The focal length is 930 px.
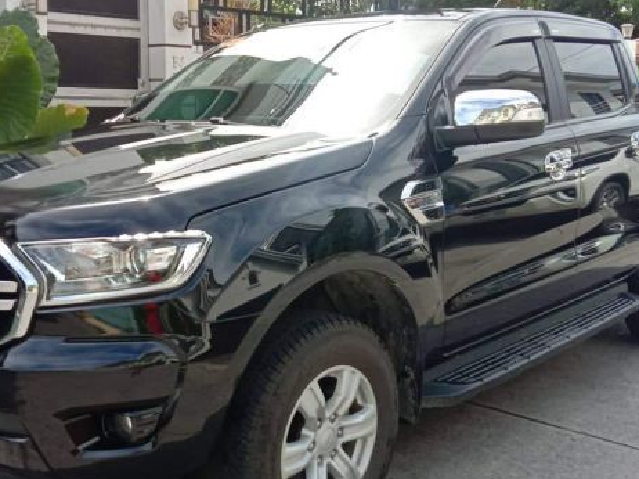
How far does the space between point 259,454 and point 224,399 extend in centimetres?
22

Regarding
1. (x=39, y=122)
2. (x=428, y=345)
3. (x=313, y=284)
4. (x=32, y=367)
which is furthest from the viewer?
(x=39, y=122)

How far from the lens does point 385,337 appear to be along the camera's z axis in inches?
133

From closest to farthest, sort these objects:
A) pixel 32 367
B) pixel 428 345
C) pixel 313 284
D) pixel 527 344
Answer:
pixel 32 367 < pixel 313 284 < pixel 428 345 < pixel 527 344

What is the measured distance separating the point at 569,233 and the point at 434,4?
1843 cm

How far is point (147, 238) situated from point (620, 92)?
3.42 meters

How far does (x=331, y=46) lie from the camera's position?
3.96m

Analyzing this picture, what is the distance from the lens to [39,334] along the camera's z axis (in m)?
2.48

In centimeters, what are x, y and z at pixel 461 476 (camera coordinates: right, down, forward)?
(57, 96, 372)

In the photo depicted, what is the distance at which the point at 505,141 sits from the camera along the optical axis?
3805mm

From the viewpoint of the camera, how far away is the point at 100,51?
7.85 meters

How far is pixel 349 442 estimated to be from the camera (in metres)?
3.12

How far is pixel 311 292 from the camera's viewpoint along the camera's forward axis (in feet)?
10.0

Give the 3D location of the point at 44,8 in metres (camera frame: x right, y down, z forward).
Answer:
(-2.07, -1.73, 7.01)

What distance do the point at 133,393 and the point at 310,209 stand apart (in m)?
0.82

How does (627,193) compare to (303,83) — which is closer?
(303,83)

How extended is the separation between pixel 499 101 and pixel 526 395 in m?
1.86

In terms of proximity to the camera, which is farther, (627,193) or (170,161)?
(627,193)

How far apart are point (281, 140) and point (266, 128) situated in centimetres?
26

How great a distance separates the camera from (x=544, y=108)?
4.32m

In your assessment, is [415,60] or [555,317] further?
[555,317]

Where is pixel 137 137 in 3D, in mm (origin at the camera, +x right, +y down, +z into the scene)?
(-699, -389, 3558)

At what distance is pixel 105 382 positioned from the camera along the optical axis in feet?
8.04
